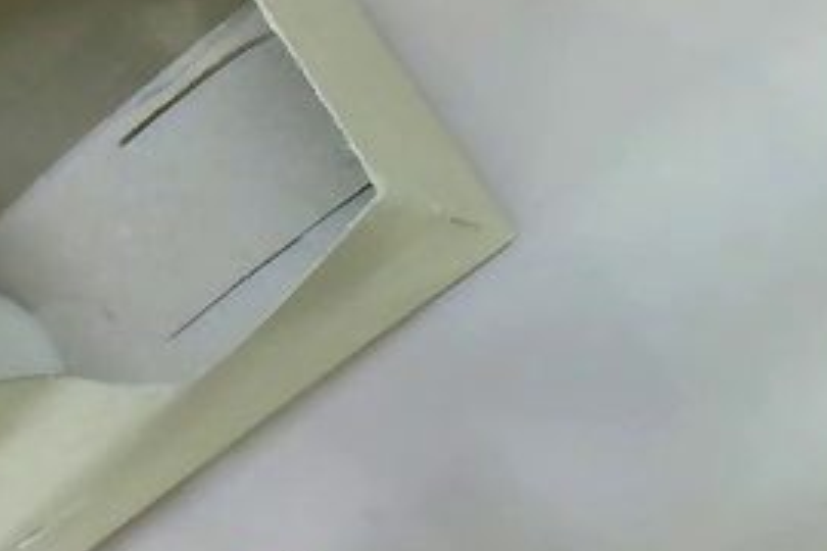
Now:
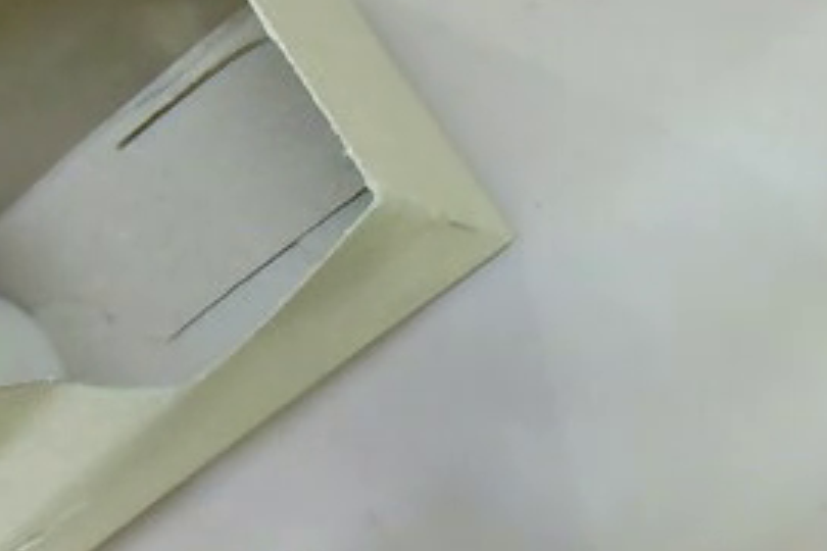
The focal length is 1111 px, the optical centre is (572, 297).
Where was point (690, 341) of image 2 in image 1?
[693, 339]
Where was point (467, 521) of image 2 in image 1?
[468, 520]
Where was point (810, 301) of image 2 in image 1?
[812, 300]
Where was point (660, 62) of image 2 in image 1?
[662, 60]
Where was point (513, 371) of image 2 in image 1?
[514, 370]
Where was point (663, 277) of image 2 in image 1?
[665, 275]
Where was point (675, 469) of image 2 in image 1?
[677, 468]
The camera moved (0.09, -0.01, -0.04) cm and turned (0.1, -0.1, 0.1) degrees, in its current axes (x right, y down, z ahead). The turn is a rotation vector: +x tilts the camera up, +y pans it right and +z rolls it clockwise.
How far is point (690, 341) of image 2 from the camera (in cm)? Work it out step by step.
Match in image 1: (693, 339)
Lens distortion: small
Corrected for the turn = (693, 339) rotated by (-0.1, 0.1, -0.1) degrees = (695, 341)
Disparity in x = 695 - 690 = 5 px, too small to triangulate
Depth by eye ≈ 23.6 cm
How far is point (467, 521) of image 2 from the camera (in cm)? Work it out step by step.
Match in image 1: (468, 520)
Lens distortion: small
Corrected for the turn = (468, 520) rotated by (-0.1, 0.1, -0.1) degrees = (470, 522)
Disparity in x = 470 - 467 = 3 px, too small to triangulate
Depth by eye ≈ 24.1 cm
